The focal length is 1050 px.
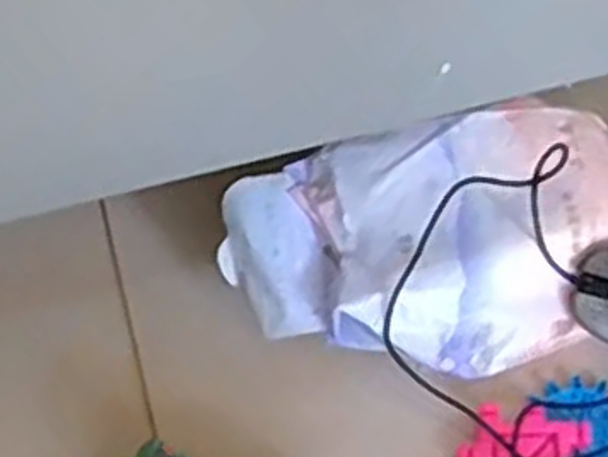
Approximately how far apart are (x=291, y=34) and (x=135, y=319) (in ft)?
0.845

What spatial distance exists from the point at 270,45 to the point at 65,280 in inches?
10.80

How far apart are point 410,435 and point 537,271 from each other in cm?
12.8

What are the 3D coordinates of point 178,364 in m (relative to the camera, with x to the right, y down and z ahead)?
(-0.083, 0.090, 0.694)

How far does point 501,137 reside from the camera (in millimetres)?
679

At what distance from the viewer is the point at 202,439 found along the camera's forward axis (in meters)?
0.663

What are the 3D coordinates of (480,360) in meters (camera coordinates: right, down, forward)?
(0.108, 0.081, 0.640)

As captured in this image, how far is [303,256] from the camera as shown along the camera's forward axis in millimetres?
658

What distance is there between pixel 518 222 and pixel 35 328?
0.334 m

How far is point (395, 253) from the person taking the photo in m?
0.640

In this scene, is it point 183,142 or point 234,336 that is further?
point 234,336

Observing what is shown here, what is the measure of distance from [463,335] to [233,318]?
165mm

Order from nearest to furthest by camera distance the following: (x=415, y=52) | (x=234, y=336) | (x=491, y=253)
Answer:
(x=415, y=52) < (x=491, y=253) < (x=234, y=336)

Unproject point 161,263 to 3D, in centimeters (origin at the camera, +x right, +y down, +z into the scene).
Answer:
(-10.1, 2.5, 74.0)

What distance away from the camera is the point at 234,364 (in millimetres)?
690

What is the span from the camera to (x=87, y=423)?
2.209 feet

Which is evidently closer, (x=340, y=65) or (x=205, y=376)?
(x=340, y=65)

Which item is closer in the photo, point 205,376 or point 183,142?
point 183,142

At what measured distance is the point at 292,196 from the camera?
2.194ft

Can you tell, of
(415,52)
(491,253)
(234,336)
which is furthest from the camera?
(234,336)

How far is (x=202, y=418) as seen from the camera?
0.671m

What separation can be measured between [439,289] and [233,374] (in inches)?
6.09

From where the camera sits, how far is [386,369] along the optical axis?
67.1cm
